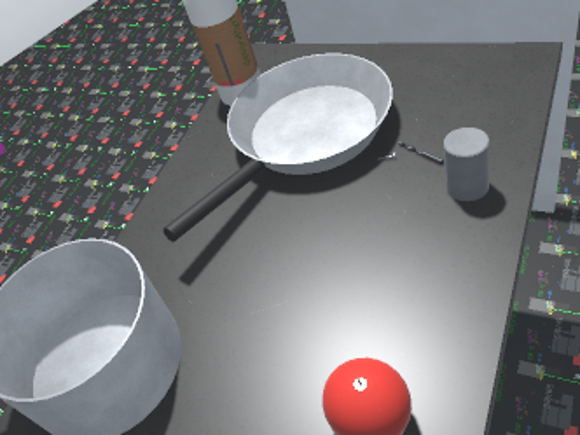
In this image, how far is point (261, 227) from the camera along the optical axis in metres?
0.787

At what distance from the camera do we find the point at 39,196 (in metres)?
1.950

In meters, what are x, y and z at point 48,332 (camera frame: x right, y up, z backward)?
(-0.307, -0.146, -0.734)

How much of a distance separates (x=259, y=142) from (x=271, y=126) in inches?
1.42

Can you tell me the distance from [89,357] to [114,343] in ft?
0.110

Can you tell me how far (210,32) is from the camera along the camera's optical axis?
0.872m

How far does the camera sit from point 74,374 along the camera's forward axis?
69.7 cm

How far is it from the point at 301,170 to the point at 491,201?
242mm

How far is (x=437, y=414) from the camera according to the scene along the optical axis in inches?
22.90

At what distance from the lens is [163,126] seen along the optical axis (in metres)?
2.038

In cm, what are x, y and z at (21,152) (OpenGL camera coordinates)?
(-100.2, 24.4, -214.7)

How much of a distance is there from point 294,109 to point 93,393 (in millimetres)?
531

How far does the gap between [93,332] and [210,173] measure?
0.288 meters

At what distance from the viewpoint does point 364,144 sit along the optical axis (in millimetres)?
812

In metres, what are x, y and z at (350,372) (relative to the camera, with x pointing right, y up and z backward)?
(0.053, -0.140, -0.549)

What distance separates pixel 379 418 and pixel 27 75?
248.6cm

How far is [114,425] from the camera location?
0.622 m

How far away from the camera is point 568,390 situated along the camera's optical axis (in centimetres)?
118.0
